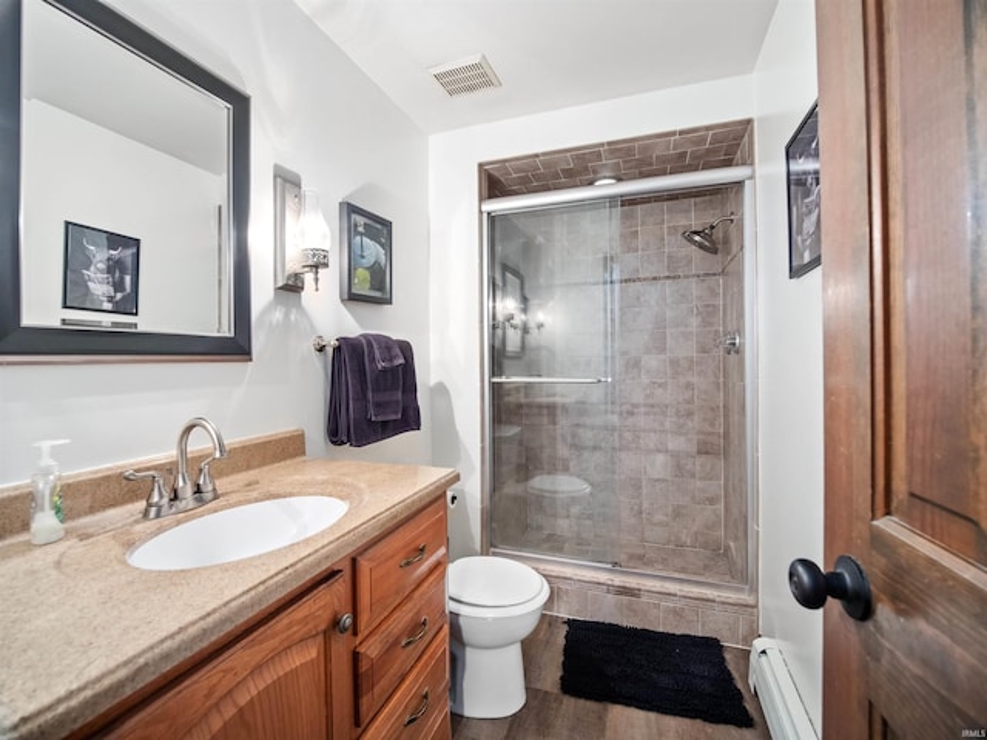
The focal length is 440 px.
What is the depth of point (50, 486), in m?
0.76
